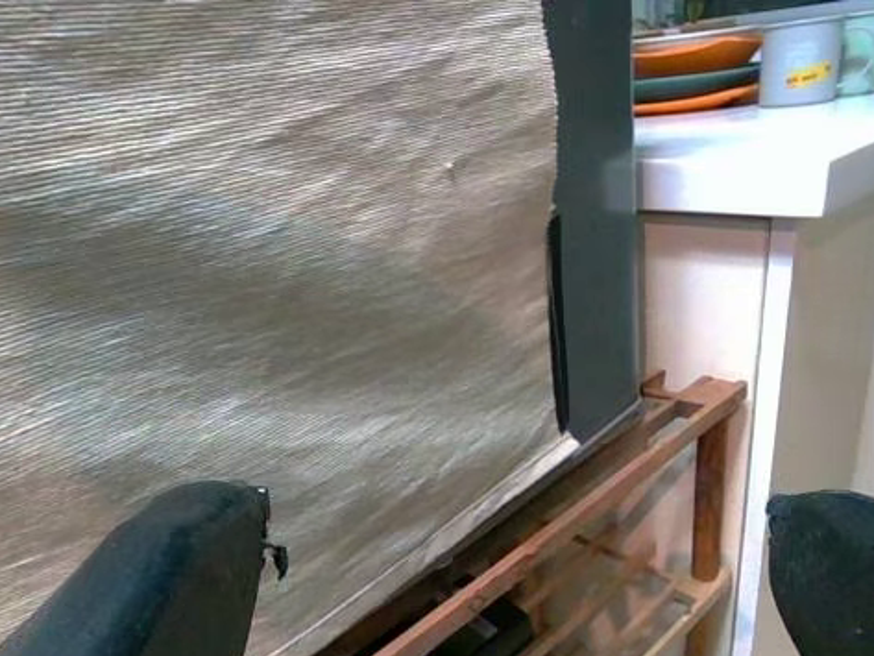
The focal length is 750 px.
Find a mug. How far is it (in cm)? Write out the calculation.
Pixel: (799, 60)
Edges: (762, 63), (839, 63)
Apparent size = 839 - 762 = 77 px
Physical size: about 8.3 cm
Depth = focal length * physical size / apparent size = 750 * 8.3 / 77 = 80.8 cm
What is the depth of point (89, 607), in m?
0.065
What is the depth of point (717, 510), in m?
0.630
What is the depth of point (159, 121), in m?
0.225
